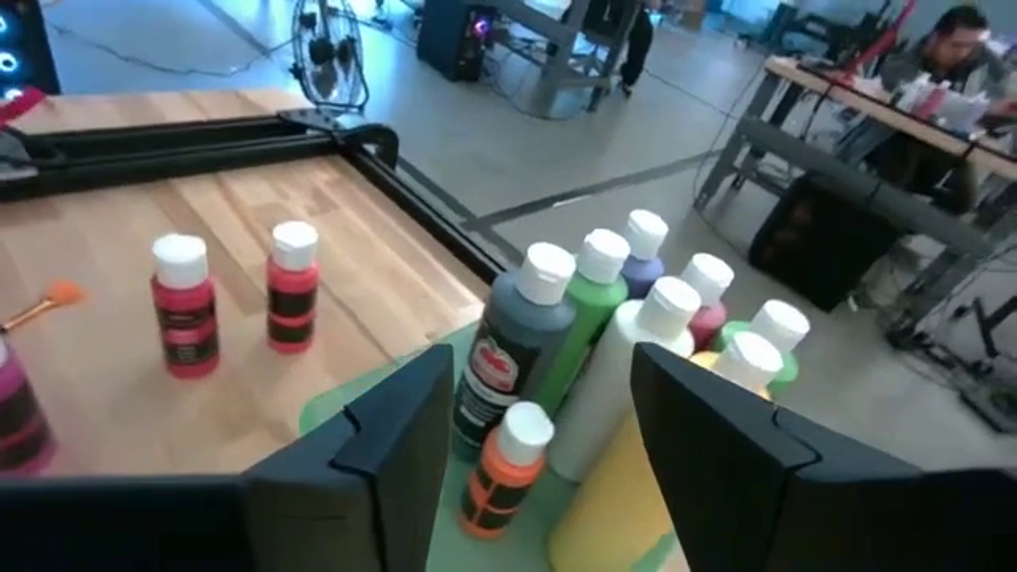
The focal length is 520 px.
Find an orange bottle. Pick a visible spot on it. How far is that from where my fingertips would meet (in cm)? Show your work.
Where the fingertips would meet: at (555, 368), depth ≈ 10.9 cm
Orange bottle: at (502, 477), depth ≈ 27.4 cm
Forward = object depth − fingertip depth = 27.4 − 10.9 = 16.5 cm
Right of the fingertips ≈ -1.2 cm
Down from the fingertips ≈ 8.6 cm
Total distance = √(forward² + right² + down²) = √(16.5² + (-1.2)² + 8.6²) = 18.6 cm
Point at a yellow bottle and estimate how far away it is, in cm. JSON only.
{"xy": [615, 521], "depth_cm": 26.4}
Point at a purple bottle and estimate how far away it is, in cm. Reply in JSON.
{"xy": [644, 235], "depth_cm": 33.3}
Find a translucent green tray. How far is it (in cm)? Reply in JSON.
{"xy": [461, 545], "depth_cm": 31.2}
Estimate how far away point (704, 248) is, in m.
2.528
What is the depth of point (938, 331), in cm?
249.5
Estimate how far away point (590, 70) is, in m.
3.453
